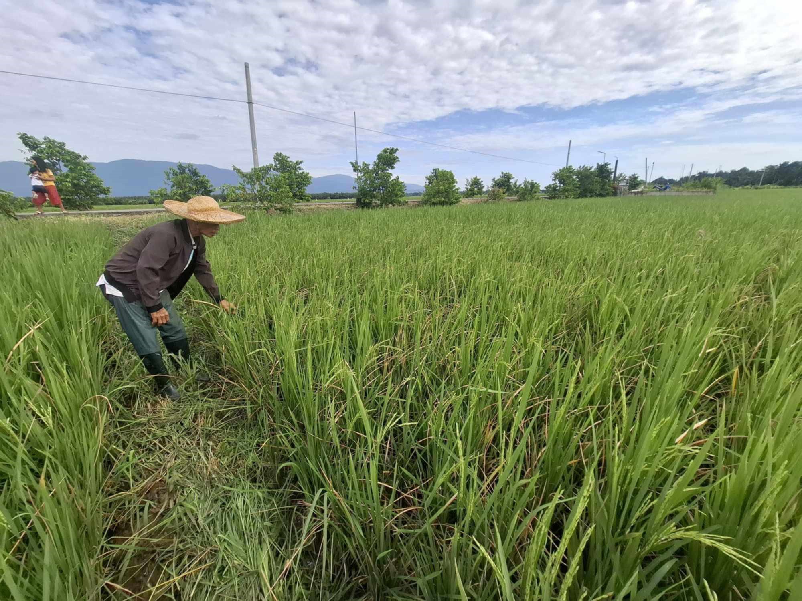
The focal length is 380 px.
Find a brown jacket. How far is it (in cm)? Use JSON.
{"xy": [160, 264], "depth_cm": 199.8}
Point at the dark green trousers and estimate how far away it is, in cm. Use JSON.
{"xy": [143, 325], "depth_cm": 203.3}
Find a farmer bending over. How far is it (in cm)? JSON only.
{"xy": [164, 281], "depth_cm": 214.8}
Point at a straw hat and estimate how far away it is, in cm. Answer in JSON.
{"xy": [202, 210], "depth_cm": 209.3}
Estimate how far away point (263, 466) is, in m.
1.576
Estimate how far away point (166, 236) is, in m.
2.040
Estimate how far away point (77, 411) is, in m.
1.506
